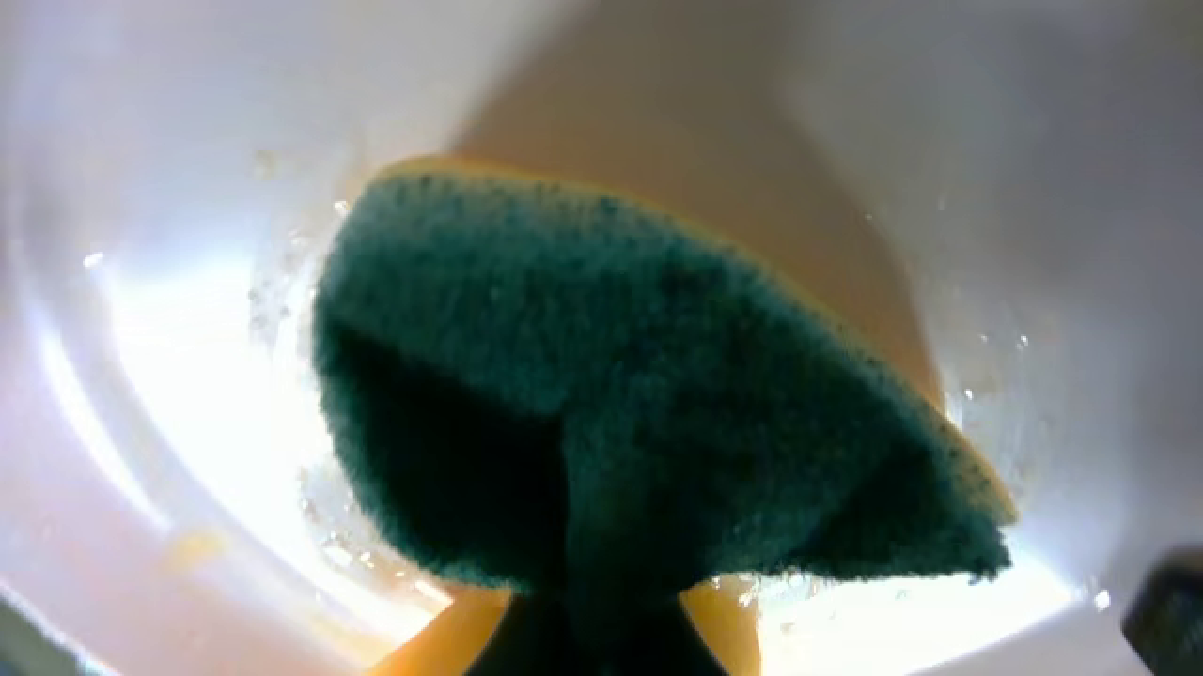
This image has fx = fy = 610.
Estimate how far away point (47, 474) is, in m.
0.098
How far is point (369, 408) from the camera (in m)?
0.081
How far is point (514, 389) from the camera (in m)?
0.074
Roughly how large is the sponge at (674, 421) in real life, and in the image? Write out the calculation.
Physical size ≈ 9.8 cm
Edge pixels: (315, 329), (1012, 508)
Size in the image = √((1012 − 315)² + (508 − 329)²) = 720 px
